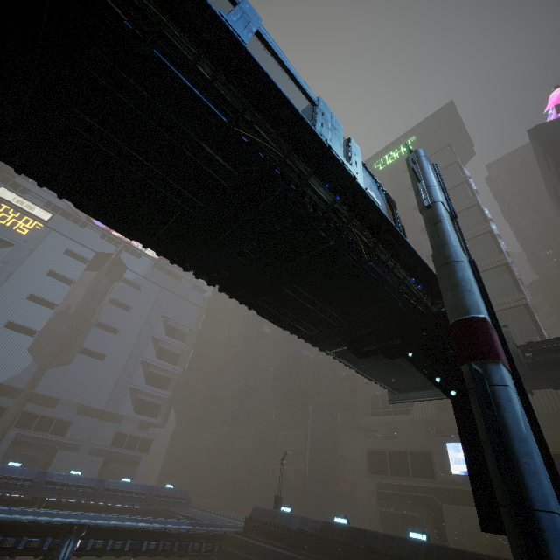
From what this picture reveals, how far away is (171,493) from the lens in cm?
3641

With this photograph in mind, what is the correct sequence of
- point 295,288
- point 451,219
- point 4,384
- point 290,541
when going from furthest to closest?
point 4,384 → point 290,541 → point 451,219 → point 295,288

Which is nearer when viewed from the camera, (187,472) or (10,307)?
(10,307)

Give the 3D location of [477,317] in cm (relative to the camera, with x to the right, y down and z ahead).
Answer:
(472, 89, 669)

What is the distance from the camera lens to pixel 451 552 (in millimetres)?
15531

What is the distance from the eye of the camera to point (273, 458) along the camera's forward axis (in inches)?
1737

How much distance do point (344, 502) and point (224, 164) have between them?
156 ft

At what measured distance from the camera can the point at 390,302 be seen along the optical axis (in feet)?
27.2

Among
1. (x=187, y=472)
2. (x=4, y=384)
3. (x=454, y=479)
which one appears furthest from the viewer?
(x=187, y=472)

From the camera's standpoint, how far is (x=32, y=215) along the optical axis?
59.0m

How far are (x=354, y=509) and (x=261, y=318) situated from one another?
35.7 metres

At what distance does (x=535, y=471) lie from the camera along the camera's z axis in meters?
4.86

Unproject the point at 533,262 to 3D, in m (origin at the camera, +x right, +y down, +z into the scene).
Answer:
(66.04, -4.68, 73.00)

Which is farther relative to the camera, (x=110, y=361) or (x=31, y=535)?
(x=110, y=361)

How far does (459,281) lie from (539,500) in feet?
15.0

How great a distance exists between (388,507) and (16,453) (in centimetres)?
5671

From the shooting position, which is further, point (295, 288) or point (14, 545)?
point (14, 545)

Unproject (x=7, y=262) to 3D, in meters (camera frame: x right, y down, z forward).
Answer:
(-51.90, -3.42, 53.31)

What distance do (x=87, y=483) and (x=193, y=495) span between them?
28.2m

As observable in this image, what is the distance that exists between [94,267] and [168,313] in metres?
22.7

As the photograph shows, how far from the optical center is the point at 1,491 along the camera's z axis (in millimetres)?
26609

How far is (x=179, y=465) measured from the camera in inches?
2399

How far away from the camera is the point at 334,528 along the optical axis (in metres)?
20.3
